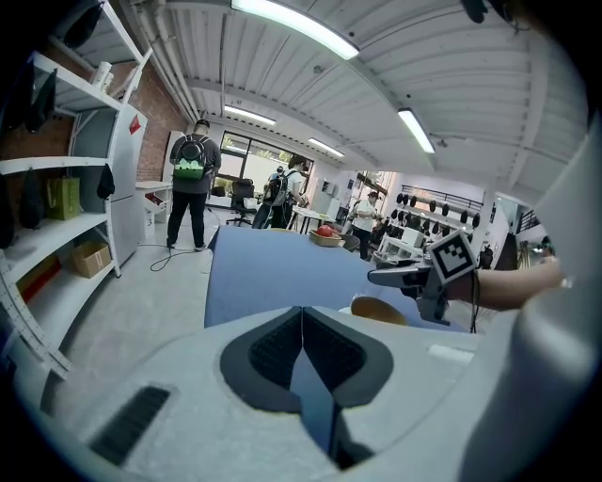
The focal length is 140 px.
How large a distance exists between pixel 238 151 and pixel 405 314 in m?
5.474

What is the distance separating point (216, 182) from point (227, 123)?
1.934 meters

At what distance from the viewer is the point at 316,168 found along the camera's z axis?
5290 millimetres

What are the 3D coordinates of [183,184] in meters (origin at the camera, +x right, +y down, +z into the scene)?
(-1.345, -0.628, 1.299)

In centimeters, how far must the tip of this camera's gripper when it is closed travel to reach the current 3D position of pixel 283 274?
26.2

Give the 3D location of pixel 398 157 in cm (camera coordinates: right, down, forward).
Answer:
(283.8, -236.0, 332.3)

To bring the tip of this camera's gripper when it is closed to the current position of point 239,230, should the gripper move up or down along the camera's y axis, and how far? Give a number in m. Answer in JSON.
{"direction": "up", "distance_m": 0.089}

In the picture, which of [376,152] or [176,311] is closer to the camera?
[176,311]

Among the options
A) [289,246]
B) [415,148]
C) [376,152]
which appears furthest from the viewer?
[376,152]

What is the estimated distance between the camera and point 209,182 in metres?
1.501

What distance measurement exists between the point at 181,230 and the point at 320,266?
8.799 ft

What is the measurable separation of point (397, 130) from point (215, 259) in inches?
146.32

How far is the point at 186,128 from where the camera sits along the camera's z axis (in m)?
2.813

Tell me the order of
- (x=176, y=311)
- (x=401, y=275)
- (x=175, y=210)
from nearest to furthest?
(x=401, y=275)
(x=176, y=311)
(x=175, y=210)

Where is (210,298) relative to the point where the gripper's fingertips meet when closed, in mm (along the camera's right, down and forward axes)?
(-168, 53, 104)

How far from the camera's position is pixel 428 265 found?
0.185 meters

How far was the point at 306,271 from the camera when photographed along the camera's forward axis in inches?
16.12

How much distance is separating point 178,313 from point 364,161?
570.8 cm

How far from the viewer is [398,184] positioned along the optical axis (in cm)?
492.4

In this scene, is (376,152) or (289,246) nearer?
(289,246)

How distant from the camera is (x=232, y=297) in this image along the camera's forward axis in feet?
0.766

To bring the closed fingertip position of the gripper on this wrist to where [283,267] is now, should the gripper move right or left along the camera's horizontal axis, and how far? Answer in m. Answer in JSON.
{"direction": "left", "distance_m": 0.057}

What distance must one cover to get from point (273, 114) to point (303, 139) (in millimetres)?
1649

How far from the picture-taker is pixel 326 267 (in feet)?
1.535

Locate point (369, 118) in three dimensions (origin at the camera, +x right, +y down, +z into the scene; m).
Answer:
(1.380, -2.439, 2.188)

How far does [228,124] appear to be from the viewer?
3.426 meters
